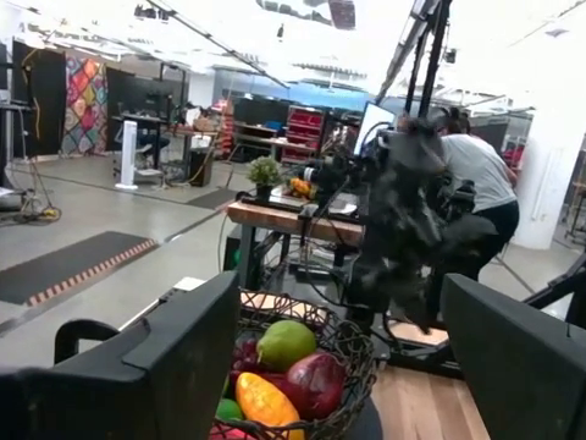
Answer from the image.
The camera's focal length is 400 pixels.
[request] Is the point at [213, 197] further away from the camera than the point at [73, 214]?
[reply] Yes.
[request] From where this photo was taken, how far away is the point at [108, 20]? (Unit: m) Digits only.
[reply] 5.54
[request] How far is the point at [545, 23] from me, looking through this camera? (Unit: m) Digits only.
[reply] 4.45
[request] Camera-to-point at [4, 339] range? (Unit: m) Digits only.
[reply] 2.00
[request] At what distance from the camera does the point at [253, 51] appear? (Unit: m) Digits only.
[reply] 5.51
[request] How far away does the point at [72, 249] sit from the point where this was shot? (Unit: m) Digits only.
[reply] 3.18
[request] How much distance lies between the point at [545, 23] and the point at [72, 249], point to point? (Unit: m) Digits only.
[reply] 5.47
